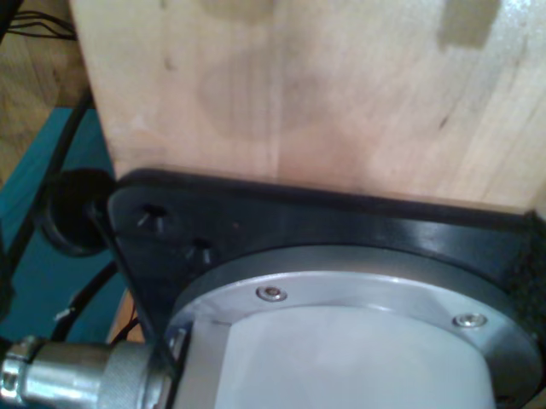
- Give a pixel on a wooden board, and its distance along the optical axis in centimetres. It may not be in the frame, in which case answer "none".
- 324,93, 11.0 centimetres
- Pixel 510,259 is how far from the camera, in centimetres? Tell me briefly.
- Looks like 13.2 centimetres.
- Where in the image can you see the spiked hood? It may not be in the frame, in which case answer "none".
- none
- Find the real distance, not the image one, between pixel 49,260 and pixel 485,225. Use centimetres. Tell me briefly.
- Around 85.4 centimetres.
